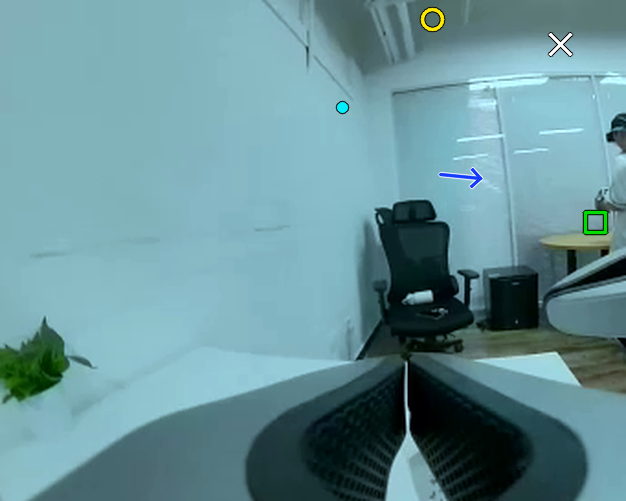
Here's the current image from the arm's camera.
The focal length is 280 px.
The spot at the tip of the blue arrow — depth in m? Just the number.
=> 1.99
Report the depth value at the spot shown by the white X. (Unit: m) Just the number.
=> 1.40
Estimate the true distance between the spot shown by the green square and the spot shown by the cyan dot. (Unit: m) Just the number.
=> 2.34
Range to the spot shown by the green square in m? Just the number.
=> 1.56
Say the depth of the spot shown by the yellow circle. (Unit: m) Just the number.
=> 1.88
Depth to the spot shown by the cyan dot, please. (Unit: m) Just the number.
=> 1.80
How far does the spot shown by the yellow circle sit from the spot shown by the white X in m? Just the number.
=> 1.23
